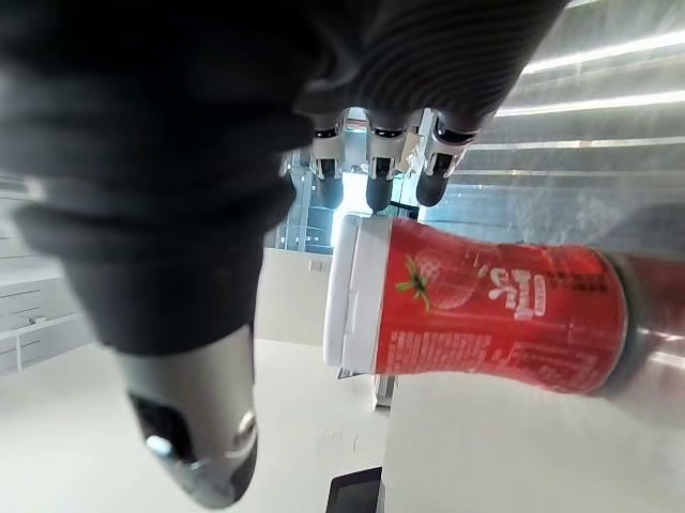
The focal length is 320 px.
Q: Find the depth of point (x=608, y=338).
A: Looking through the camera, point (x=608, y=338) is about 0.127 metres away.
Q: How far into the scene is point (x=597, y=100), counting from the camera?
A: Measured from the camera, point (x=597, y=100) is 0.164 metres away.
Q: What's the z-distance of point (x=203, y=356) from the camera?
A: The range from the camera to point (x=203, y=356) is 0.064 metres.
Q: Given 4 metres, is point (x=34, y=424) nearer the camera than that?
A: yes
Q: Which object lies further away from the lens, point (x=222, y=374) or point (x=648, y=290)?
A: When point (x=222, y=374) and point (x=648, y=290) are compared by camera distance, the farther is point (x=648, y=290).
Q: How far are point (x=34, y=424) and point (x=222, y=374) from each other?
A: From point (x=34, y=424) to point (x=222, y=374) it is 2.129 metres.
Q: Let me check the distance from point (x=242, y=471) to point (x=203, y=356).
A: The vector from point (x=242, y=471) to point (x=203, y=356) has a length of 0.036 metres.
